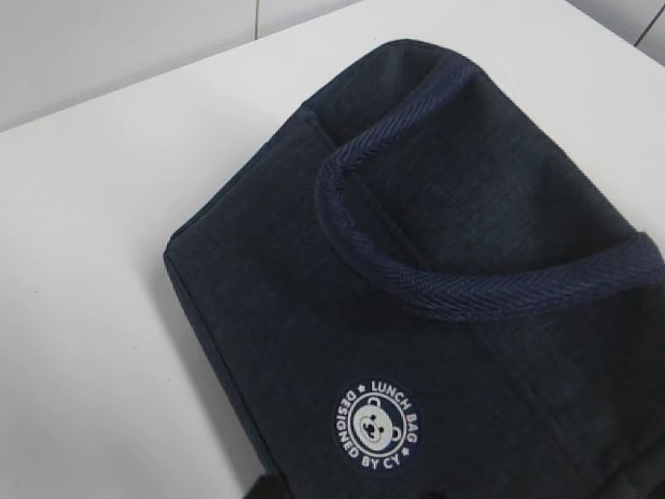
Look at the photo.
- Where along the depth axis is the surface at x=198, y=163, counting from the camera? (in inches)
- 12.2 inches
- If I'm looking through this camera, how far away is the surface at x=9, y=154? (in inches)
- 11.4 inches
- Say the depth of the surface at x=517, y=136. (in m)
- 0.177 meters
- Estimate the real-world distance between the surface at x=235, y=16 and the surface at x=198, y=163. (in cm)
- 13.7 centimeters
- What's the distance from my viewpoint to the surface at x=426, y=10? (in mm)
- 416 millimeters
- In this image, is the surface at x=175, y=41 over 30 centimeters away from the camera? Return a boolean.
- true
